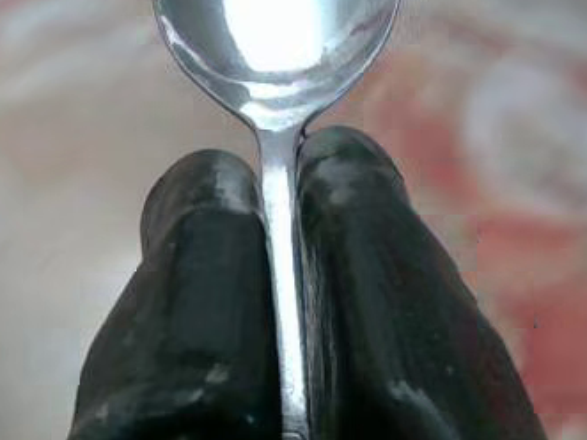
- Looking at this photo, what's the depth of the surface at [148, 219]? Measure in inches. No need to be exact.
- 4 inches
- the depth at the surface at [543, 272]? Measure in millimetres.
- 217 millimetres
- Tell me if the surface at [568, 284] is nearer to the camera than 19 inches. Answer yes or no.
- yes
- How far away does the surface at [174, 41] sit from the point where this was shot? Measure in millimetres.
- 118 millimetres
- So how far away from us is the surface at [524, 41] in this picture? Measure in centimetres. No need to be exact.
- 31 centimetres
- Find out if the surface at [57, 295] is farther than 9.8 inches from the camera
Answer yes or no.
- no
